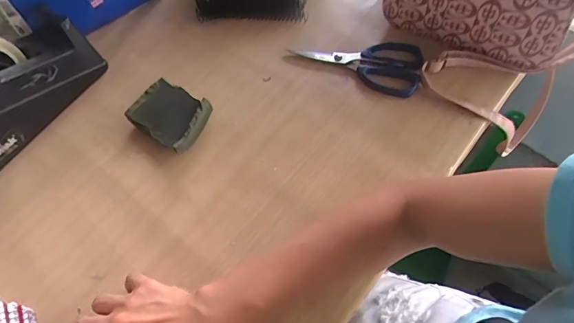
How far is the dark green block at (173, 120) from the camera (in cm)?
49.6
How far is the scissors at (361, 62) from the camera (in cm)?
53.8
